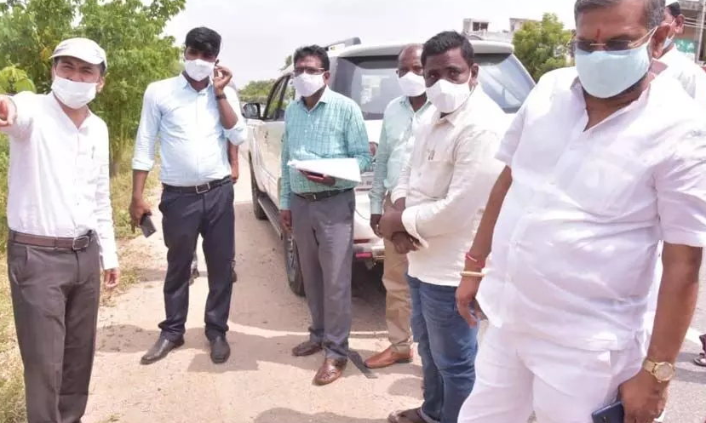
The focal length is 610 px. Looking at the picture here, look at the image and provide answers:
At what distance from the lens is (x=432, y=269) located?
2.67m

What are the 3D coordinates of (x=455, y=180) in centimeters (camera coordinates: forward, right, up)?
(256, 43, 13)

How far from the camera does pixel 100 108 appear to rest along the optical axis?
8538 millimetres

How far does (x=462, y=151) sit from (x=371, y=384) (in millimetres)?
1776

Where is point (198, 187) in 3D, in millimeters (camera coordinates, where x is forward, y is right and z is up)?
(3943, -1017, 156)

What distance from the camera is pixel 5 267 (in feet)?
18.1

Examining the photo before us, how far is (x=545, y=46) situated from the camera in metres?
25.8

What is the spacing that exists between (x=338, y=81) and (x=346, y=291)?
64.0 inches

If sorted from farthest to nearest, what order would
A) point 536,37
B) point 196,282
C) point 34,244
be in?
point 536,37
point 196,282
point 34,244

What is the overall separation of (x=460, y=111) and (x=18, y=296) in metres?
2.06

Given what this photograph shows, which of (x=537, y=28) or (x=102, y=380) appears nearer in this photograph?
(x=102, y=380)

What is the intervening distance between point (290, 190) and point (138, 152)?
1031 mm

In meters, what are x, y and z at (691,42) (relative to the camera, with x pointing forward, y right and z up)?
(30.14, 16.58, 8.26)

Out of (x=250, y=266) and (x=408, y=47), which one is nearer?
(x=408, y=47)

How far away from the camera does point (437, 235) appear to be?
2.65 metres

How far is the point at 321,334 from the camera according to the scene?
4.13m

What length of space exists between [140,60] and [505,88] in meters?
5.33

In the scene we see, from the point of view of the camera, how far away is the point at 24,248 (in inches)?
101

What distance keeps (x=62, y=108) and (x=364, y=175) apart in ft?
6.88

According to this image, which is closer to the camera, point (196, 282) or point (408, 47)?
point (408, 47)

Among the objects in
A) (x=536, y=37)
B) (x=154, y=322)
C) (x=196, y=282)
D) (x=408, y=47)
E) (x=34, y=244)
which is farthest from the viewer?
(x=536, y=37)

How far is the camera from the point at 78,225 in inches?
106

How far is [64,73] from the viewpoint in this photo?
8.82 feet
